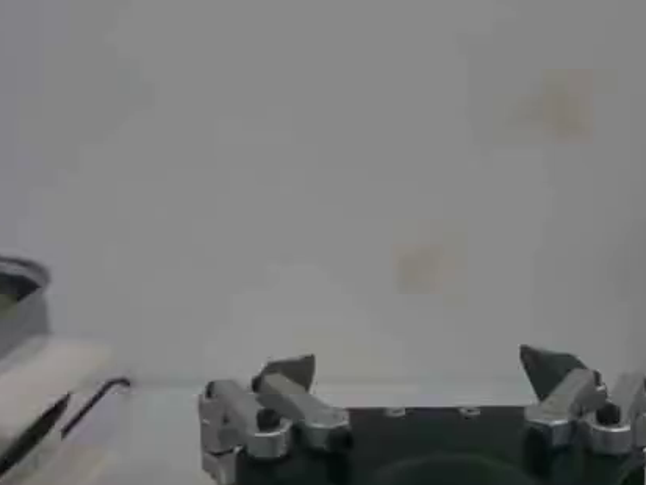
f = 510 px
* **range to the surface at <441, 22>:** 51.0 centimeters
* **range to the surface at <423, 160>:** 54.8 centimeters
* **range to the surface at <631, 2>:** 47.5 centimeters
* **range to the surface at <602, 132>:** 51.1 centimeters
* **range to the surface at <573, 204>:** 53.4 centimeters
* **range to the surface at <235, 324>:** 62.9 centimeters
